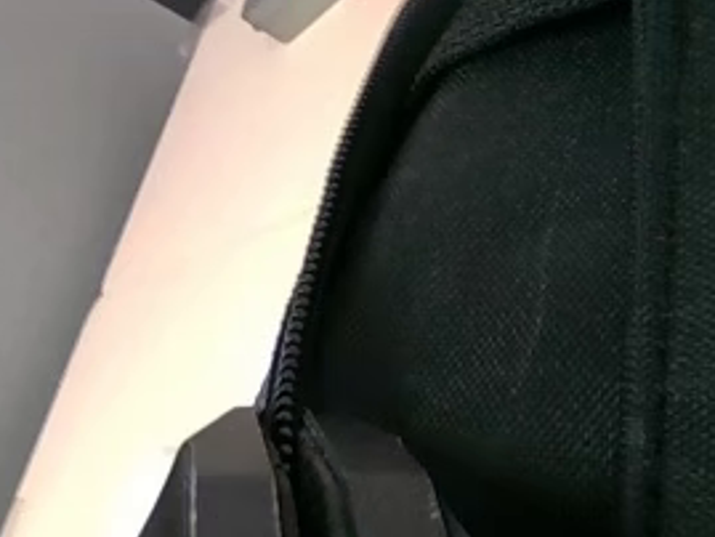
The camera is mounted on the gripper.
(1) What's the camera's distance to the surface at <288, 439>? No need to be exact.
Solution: 10 centimetres
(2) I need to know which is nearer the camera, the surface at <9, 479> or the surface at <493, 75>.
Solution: the surface at <493, 75>
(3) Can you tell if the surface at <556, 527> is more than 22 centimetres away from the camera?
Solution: no
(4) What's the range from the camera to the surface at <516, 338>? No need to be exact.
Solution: 11 centimetres
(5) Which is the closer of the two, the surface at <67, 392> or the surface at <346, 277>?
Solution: the surface at <346, 277>
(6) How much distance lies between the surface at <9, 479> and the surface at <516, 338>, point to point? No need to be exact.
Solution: 69 centimetres
